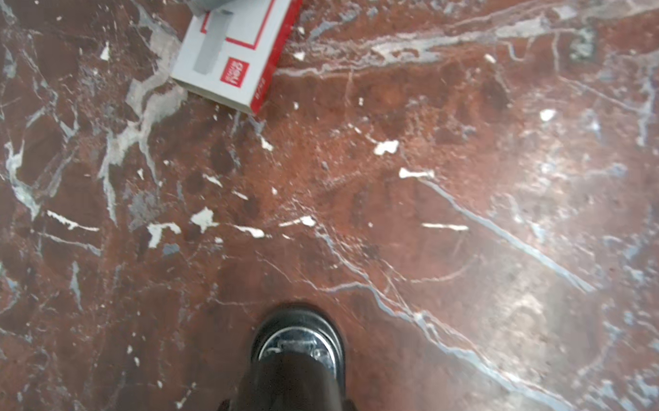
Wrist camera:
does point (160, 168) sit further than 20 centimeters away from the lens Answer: No
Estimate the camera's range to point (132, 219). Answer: Roughly 14.2 centimeters
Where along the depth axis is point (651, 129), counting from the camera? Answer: Roughly 12.5 centimeters
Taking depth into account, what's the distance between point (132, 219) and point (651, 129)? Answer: Roughly 20.1 centimeters
